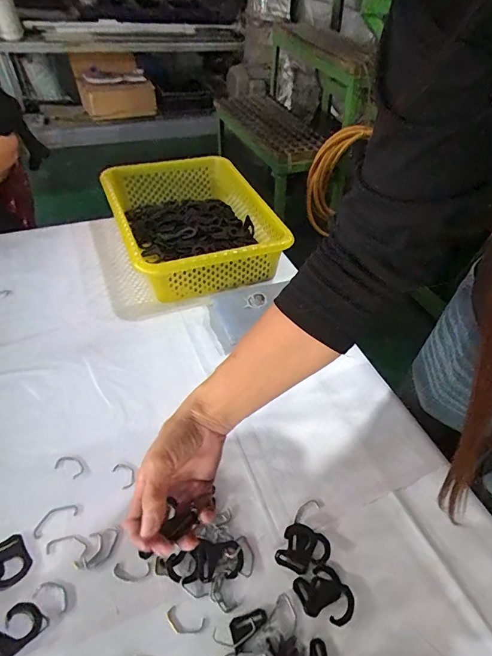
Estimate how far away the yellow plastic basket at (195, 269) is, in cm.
74.0
